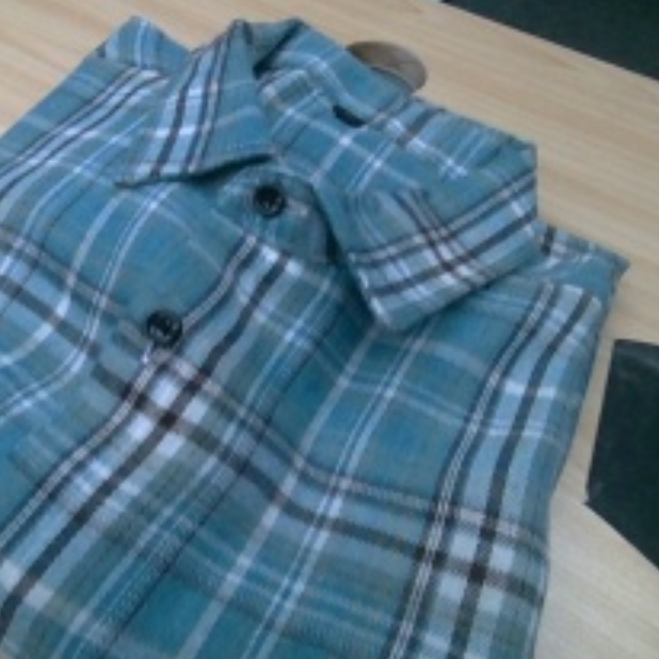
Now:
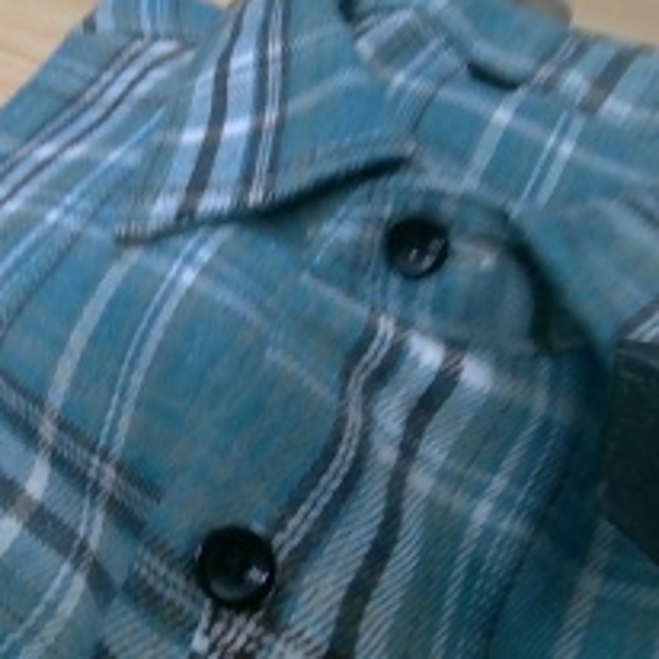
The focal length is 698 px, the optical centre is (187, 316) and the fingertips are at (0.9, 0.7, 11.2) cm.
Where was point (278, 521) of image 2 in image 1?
[185, 312]
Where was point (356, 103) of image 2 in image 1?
[251, 125]
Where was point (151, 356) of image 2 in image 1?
[131, 242]
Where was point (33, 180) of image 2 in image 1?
[65, 148]
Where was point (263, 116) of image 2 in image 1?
[202, 126]
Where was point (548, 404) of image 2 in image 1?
[329, 288]
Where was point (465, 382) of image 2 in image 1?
[287, 271]
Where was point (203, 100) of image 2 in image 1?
[169, 112]
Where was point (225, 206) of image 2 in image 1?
[176, 172]
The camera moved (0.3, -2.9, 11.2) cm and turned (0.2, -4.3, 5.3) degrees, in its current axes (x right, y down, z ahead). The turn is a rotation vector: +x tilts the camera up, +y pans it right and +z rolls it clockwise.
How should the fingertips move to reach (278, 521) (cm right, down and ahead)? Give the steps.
Match in image 1: (185, 312)
Lens distortion: small
Corrected for the turn = (185, 312) rotated by (-0.2, 4.3, -5.3) degrees = (237, 312)
Disparity in y = 312 − 521 = -209 px
Pixels from centre = 312 − 316 = -4 px
Depth = (focal length × move down − pixels from centre × move ahead) / disparity = (698 × (-2.9) − (-4) × 11.2) / (-209) = (-2024.2 − (-44.8)) / (-209) = -1979.4 / (-209) = 9.5 cm
Right of the camera = (x − centre x) × depth / focal length = (278 − 187) × 9.5 / 698 = 1.2 cm
Down from the camera = (y − centre y) × depth / focal length = (521 − 316) × 9.5 / 698 = 2.8 cm
From the fingertips = (right, down, depth) − fingertips = (1.2, 2.8, 9.5) − (0.9, 0.7, 11.2) = (0.3, 2.1, -1.7) cm
Would closing now pinch that exact spot? maybe
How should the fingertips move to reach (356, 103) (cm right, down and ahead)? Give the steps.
Match in image 1: (251, 125)
Lens distortion: small
Corrected for the turn = (251, 125) rotated by (-0.2, 4.3, -5.3) degrees = (286, 118)
Disparity in x = 286 − 356 = -70 px
Pixels from centre = 286 − 187 = 99 px
Depth = (focal length × move right − pixels from centre × move ahead) / disparity = (698 × 0.3 − 99 × 11.2) / (-70) = (209.4 − 1108.8) / (-70) = -899.4 / (-70) = 12.8 cm
Right of the camera = (x − centre x) × depth / focal length = (356 − 187) × 12.8 / 698 = 3.1 cm
Down from the camera = (y − centre y) × depth / focal length = (103 − 316) × 12.8 / 698 = -3.9 cm
From the fingertips = (right, down, depth) − fingertips = (3.1, -3.9, 12.8) − (0.9, 0.7, 11.2) = (2.2, -4.6, 1.6) cm
Would closing now pinch that exact spot? no
